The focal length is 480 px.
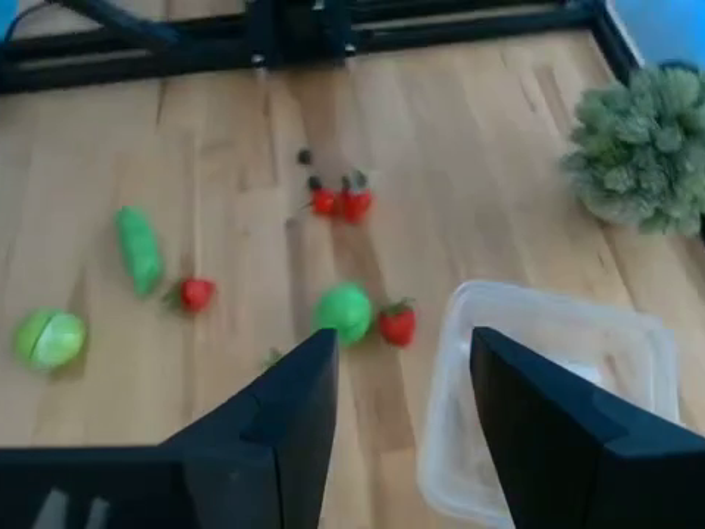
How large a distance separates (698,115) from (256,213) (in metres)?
0.383

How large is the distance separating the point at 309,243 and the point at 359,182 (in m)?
0.074

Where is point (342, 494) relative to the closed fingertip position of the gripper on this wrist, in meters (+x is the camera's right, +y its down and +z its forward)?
(-0.020, 0.157, 0.255)

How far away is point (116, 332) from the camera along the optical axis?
0.429 metres

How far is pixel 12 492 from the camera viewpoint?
0.120ft

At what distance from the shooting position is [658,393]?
1.260 ft

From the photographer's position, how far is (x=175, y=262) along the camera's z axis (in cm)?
45.7

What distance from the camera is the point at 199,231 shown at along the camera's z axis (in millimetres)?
470

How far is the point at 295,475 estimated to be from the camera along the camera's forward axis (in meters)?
0.068

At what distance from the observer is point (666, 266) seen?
1.422 ft

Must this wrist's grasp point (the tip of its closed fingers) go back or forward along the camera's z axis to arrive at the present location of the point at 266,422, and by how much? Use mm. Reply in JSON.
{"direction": "back", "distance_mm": 45}

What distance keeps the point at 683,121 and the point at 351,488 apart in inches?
15.09

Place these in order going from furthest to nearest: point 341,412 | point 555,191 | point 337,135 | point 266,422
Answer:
point 337,135
point 555,191
point 341,412
point 266,422

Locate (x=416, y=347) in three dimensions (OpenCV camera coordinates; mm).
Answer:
(55, 71, 411)

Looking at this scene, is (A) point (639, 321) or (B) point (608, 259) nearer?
(A) point (639, 321)

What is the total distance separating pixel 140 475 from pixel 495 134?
524 millimetres

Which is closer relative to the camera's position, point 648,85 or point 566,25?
point 648,85

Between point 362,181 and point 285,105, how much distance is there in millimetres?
153

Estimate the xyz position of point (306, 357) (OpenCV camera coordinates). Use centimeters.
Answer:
(-0.8, 1.7, 8.8)

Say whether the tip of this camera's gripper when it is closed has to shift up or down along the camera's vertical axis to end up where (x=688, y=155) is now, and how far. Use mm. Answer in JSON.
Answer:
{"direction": "up", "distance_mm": 101}

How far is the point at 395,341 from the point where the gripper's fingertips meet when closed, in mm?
299

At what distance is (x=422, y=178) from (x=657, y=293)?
0.794 feet

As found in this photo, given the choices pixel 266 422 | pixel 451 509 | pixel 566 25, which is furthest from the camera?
pixel 566 25

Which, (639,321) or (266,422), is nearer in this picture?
(266,422)

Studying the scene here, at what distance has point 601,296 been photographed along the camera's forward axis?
1.390ft

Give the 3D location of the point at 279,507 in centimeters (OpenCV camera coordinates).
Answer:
(-0.9, 3.1, 6.1)

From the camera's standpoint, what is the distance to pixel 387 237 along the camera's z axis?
45.8cm
